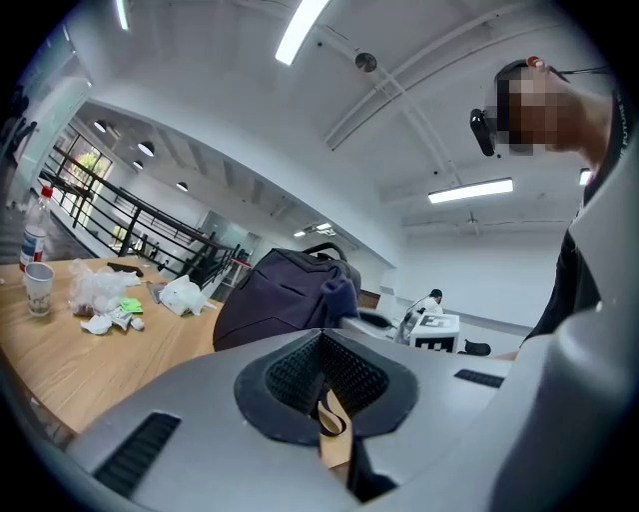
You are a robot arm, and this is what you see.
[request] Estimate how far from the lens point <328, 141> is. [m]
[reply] 2.429
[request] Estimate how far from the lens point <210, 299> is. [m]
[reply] 0.729
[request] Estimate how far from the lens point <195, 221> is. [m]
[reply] 5.049
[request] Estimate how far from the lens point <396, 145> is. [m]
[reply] 1.986
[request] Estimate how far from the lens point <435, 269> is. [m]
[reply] 2.800
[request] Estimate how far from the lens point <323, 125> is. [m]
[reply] 2.194
